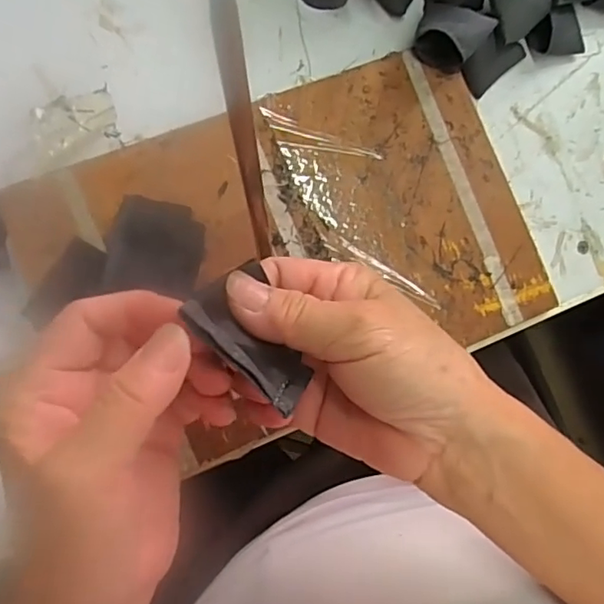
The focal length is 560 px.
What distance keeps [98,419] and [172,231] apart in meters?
0.16

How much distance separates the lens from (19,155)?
320 mm

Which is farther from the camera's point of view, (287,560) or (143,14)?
(143,14)

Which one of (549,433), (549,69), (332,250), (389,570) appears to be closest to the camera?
(549,433)

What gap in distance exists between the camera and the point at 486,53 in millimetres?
332

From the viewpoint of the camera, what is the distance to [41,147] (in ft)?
1.06

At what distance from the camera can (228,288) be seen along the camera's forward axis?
211mm

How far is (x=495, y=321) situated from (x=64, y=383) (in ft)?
0.76

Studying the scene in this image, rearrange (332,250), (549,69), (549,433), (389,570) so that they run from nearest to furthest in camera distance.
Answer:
(549,433), (389,570), (332,250), (549,69)

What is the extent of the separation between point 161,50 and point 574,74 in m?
0.26

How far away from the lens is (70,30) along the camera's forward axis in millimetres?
335

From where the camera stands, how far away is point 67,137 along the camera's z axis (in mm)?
325

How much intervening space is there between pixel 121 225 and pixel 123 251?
0.01 metres

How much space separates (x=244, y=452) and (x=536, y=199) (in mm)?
232

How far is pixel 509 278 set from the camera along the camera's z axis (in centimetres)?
32.5

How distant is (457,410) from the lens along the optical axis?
201 millimetres

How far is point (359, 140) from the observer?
1.075 feet

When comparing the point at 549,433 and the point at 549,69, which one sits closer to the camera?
the point at 549,433

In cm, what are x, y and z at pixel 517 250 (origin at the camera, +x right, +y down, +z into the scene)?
(12.8, -3.0, 32.7)

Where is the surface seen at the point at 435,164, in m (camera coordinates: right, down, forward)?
(0.079, -0.081, 0.329)

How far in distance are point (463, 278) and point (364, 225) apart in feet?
0.22

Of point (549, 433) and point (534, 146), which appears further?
point (534, 146)

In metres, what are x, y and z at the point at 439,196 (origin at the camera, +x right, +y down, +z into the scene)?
(0.081, -0.062, 0.327)
